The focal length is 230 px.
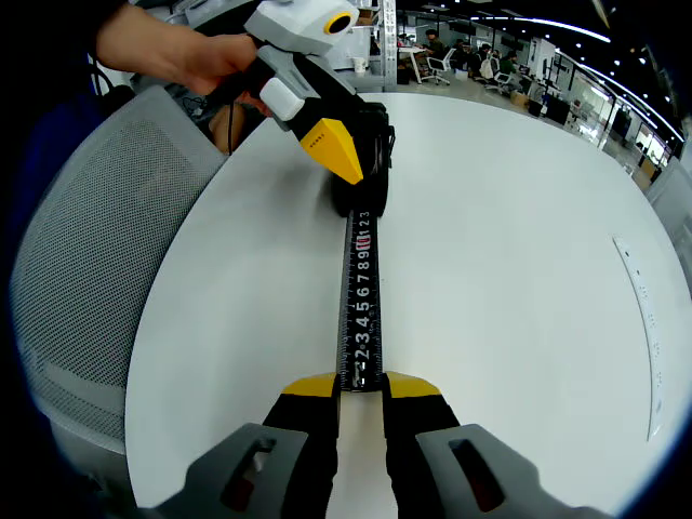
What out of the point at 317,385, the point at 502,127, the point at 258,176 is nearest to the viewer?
the point at 317,385

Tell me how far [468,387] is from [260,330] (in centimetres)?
14.2

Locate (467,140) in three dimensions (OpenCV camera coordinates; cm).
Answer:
(16.5, -18.3, 27.1)

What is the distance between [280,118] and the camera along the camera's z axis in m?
0.116

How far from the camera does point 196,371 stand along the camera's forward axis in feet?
0.417

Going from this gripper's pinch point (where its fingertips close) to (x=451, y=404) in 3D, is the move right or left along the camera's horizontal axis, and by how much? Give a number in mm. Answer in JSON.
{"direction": "right", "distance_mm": 53}

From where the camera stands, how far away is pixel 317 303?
0.153m

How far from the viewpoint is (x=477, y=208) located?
0.632 ft

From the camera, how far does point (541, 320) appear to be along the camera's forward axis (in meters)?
0.128

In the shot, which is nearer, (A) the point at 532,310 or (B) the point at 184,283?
(A) the point at 532,310

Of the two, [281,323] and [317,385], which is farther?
[281,323]

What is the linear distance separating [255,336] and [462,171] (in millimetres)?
260

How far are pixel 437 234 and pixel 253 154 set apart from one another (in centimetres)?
28.2

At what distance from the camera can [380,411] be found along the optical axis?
0.367 ft

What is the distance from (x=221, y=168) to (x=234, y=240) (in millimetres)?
176

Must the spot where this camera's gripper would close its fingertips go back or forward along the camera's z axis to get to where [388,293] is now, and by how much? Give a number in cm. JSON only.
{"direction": "forward", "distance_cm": 2.8}

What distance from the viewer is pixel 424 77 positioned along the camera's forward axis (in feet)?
10.135

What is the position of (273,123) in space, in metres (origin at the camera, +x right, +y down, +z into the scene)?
(-0.157, -0.270, 0.359)

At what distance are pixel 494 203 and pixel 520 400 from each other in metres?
0.181

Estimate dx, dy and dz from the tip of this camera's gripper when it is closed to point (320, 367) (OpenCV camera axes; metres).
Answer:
(-0.025, 0.001, 0.004)

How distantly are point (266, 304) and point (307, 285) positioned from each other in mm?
33

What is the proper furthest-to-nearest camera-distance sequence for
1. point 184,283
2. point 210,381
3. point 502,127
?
point 502,127, point 184,283, point 210,381

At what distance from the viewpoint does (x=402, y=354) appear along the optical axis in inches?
5.11

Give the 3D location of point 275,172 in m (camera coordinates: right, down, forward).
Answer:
(-0.096, -0.112, 0.250)

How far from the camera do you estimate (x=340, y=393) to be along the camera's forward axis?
9.6 centimetres

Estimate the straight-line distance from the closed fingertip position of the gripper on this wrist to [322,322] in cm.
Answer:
4.0

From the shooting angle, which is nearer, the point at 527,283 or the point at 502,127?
the point at 527,283
